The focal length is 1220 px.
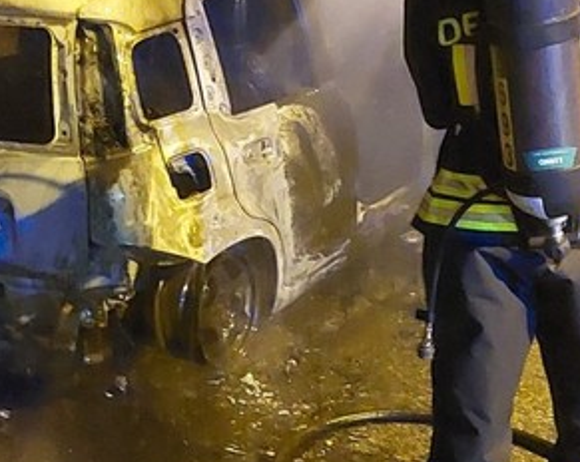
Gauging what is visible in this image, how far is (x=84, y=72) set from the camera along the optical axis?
13.4 ft

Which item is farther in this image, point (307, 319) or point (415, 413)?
point (307, 319)

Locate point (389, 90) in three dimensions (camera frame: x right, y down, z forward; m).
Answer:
(0.48, -0.68, 5.89)

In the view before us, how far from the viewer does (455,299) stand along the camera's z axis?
3.04m

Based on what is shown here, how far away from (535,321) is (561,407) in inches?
9.1

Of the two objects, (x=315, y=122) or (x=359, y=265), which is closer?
(x=315, y=122)

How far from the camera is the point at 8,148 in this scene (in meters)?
4.17

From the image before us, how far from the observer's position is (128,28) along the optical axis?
4089 mm

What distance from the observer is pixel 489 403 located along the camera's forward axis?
301cm

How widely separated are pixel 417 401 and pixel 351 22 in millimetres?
1903

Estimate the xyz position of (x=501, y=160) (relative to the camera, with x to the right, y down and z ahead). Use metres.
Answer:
(0.50, -0.17, 2.90)

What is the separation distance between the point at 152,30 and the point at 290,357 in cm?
157

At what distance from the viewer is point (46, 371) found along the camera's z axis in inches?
180

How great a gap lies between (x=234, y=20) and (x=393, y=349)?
152 centimetres

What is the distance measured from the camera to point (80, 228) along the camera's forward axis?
4.10 metres

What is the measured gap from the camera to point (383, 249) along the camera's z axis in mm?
6091

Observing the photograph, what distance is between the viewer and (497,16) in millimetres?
2717

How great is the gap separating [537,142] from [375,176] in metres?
2.99

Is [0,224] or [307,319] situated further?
[307,319]

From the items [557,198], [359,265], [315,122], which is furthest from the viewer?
[359,265]

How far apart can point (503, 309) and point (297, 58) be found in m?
2.31

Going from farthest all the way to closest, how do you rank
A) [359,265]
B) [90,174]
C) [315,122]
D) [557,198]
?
[359,265] → [315,122] → [90,174] → [557,198]

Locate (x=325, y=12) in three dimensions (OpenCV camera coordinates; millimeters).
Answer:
(160, -975, 5441)
